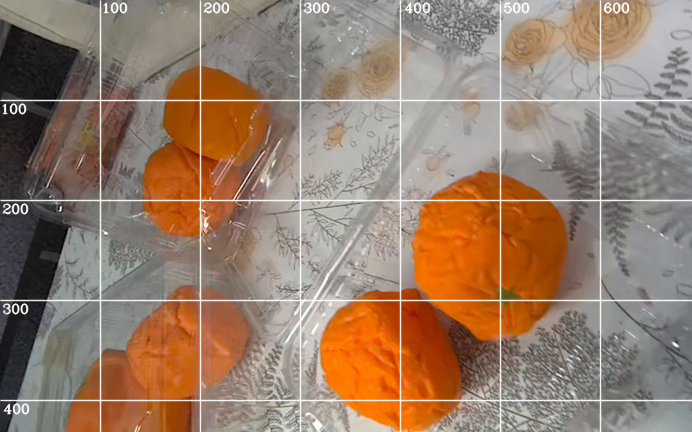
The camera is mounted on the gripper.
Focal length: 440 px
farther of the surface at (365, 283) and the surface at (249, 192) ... The surface at (249, 192).
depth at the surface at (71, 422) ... 32 cm.
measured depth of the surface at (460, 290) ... 16 cm.
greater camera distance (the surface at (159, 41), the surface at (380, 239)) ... The surface at (159, 41).
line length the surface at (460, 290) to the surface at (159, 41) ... 48 cm.
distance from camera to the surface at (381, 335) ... 18 cm.
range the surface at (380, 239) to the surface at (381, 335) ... 10 cm.
